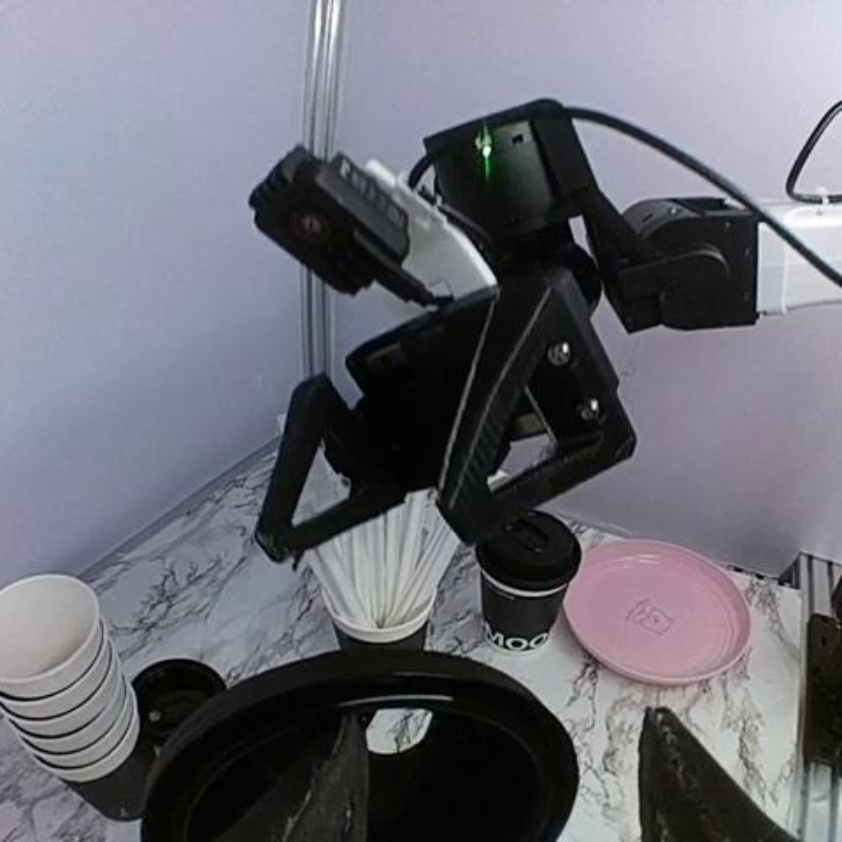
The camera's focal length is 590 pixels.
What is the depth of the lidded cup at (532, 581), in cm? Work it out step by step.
Real span ≈ 7.7 cm
Edge pixels: (481, 587), (573, 577)
Apparent span = √((573 - 481)² + (587 - 577)²) = 93 px
Depth = focal length × real span / apparent span = 590 × 7.7 / 93 = 48.8 cm
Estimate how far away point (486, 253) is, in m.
0.257
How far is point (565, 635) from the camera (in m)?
0.550
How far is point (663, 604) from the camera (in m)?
0.589
